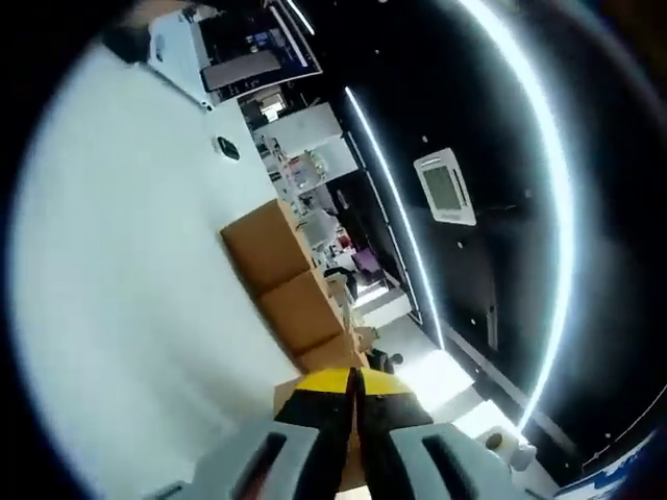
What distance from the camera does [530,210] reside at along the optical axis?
149.7 centimetres

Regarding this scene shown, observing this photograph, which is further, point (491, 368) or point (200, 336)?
point (491, 368)

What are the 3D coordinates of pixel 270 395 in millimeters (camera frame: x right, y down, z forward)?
(-75, 119, 171)

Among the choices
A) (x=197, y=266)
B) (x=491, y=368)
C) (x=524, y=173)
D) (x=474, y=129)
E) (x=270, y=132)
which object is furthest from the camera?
(x=270, y=132)

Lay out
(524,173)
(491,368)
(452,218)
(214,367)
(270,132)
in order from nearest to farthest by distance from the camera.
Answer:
(214,367) → (524,173) → (452,218) → (491,368) → (270,132)

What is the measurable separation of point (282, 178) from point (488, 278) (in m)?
3.241

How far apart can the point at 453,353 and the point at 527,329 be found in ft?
8.549

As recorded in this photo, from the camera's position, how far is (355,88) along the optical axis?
9.660 feet

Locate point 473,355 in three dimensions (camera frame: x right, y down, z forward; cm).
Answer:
(240.9, 172.0, 357.4)

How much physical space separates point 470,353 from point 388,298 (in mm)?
2888

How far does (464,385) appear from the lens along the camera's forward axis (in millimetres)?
3733

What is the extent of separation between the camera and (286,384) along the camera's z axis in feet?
0.645

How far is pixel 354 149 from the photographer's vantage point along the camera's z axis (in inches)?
176.15

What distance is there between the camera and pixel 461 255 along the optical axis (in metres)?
2.994

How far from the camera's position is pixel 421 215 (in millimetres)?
3520

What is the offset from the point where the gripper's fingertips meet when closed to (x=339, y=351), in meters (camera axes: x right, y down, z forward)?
(-0.013, 0.065, 0.164)

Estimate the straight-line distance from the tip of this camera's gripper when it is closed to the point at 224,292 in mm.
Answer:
139

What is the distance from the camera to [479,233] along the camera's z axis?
7.872ft

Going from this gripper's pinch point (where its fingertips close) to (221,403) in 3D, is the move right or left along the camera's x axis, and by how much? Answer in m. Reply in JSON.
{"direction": "left", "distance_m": 0.083}

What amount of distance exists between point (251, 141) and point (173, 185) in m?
0.913

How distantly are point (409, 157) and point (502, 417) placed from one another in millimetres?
4959

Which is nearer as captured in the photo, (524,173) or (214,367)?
(214,367)

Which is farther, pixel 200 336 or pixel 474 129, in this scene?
pixel 474 129

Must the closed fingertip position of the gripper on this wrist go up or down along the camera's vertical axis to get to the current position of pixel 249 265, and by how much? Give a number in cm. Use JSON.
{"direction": "up", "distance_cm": 5.4}

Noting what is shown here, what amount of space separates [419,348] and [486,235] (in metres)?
3.597

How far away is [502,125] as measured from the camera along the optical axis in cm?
128.7

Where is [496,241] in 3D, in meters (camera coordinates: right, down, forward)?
(1.706, -0.312, 2.151)
